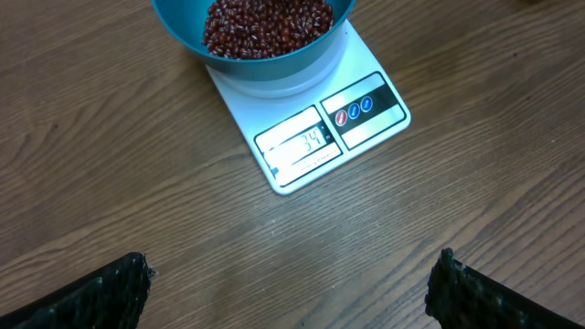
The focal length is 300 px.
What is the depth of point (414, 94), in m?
0.308
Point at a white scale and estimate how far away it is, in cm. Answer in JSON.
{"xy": [313, 117], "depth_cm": 28.4}
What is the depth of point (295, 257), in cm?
27.4
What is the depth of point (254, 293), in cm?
26.7
